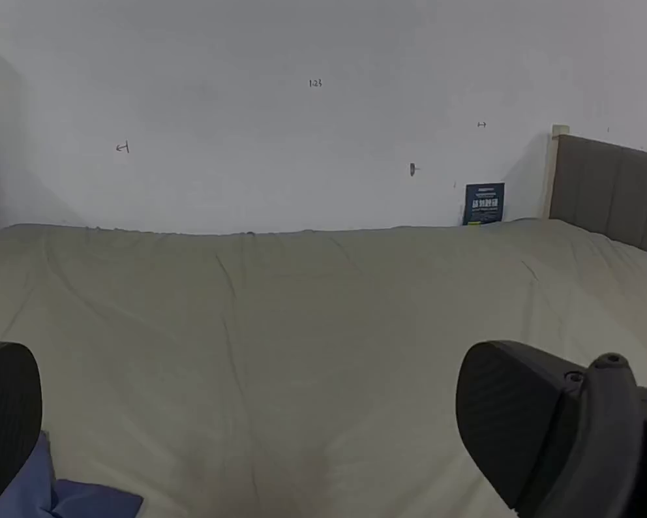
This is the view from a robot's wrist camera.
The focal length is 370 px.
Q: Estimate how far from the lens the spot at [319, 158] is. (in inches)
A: 45.6 in
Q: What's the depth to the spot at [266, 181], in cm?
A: 116.0 cm
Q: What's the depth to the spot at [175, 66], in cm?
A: 96.4 cm
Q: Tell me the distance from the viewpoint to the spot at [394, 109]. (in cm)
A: 113.2 cm
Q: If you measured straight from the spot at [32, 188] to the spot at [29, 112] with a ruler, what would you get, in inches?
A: 11.3 in
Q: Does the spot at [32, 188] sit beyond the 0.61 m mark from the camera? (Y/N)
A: Y
